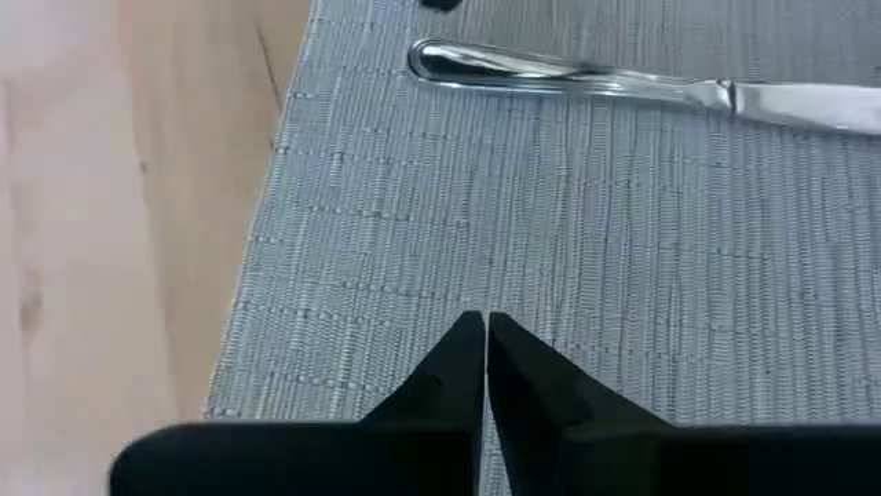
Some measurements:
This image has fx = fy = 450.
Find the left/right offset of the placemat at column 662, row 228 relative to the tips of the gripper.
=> right by 2.4 in
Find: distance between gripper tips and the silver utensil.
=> 4.0 in
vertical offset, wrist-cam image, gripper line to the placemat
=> up by 0.5 in
